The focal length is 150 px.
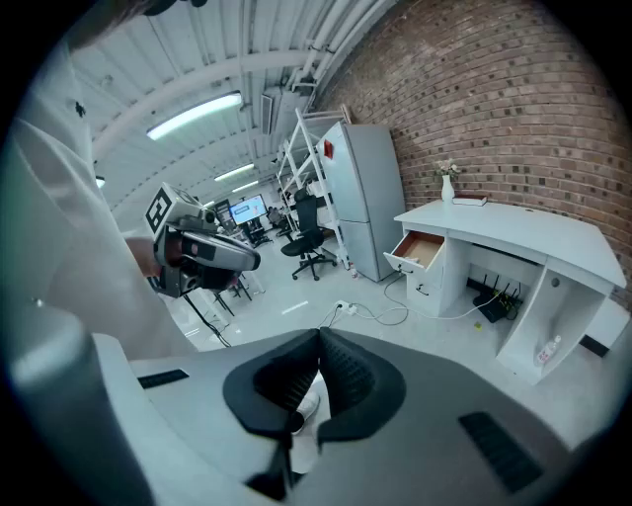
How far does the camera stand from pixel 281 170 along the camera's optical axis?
11.516 ft

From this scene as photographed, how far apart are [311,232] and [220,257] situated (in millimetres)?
1948

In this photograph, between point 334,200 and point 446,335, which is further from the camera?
point 334,200

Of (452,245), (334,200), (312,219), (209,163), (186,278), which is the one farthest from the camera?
(209,163)

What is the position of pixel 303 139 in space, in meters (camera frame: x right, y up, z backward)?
(-0.226, 1.885, -2.174)

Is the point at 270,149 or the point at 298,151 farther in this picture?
the point at 270,149

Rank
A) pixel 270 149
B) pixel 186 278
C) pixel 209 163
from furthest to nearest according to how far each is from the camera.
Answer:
pixel 270 149, pixel 209 163, pixel 186 278

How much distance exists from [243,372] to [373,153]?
158.9 centimetres

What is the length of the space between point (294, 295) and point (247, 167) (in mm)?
4560

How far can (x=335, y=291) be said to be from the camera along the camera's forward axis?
1765 mm

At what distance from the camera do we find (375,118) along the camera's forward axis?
4.329 feet

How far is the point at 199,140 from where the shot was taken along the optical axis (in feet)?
7.807

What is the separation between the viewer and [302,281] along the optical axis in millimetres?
2193

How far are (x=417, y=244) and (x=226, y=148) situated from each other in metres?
4.809

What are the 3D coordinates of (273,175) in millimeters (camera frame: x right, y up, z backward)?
(-1665, 2898, -5197)

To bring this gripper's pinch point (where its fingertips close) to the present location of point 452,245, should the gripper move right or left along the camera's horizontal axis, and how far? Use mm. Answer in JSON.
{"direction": "right", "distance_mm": 857}

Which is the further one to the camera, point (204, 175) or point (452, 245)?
point (204, 175)

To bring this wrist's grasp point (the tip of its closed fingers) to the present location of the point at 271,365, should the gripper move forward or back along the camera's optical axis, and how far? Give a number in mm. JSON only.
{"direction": "back", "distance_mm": 42}

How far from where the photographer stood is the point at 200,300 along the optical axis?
244.2cm

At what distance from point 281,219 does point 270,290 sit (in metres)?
3.307

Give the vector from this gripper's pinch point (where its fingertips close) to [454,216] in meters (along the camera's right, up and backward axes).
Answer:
(0.877, 0.275, -0.633)

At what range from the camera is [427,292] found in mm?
999

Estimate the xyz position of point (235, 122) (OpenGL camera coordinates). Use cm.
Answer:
(-176.0, 280.7, -239.4)

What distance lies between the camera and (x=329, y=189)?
66.21 inches

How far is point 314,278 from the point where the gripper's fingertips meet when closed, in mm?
2013

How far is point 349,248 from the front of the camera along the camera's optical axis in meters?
1.889

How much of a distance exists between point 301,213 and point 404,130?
5.746ft
